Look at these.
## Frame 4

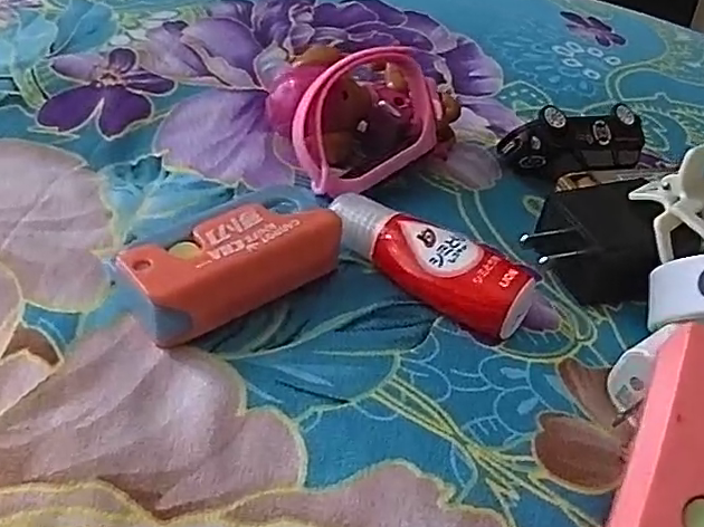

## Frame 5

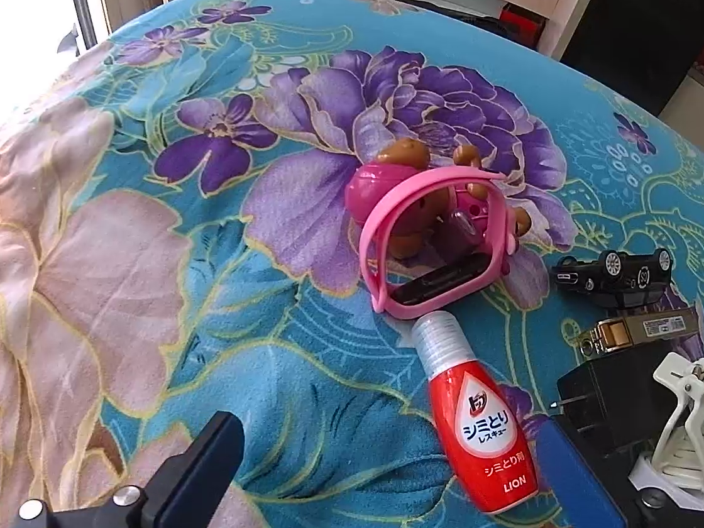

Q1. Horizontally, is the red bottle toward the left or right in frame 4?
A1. right

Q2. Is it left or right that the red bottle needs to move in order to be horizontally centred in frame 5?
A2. left

